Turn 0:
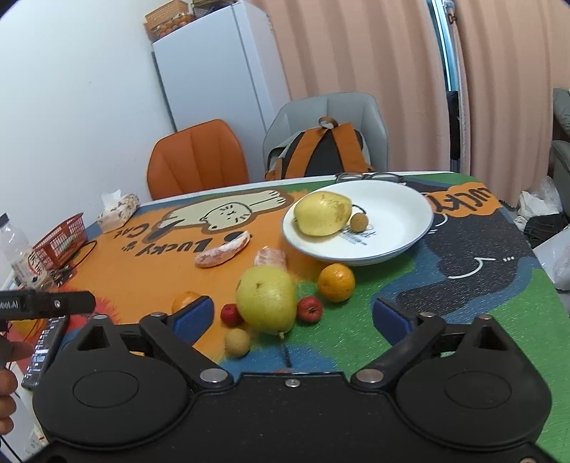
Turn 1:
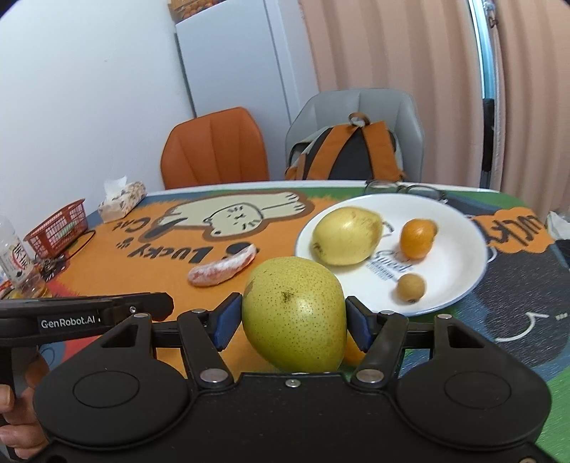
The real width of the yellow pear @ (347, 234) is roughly 7.2 cm.
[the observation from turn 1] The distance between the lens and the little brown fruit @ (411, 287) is 21.8 cm.
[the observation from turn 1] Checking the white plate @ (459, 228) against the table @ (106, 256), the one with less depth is the white plate.
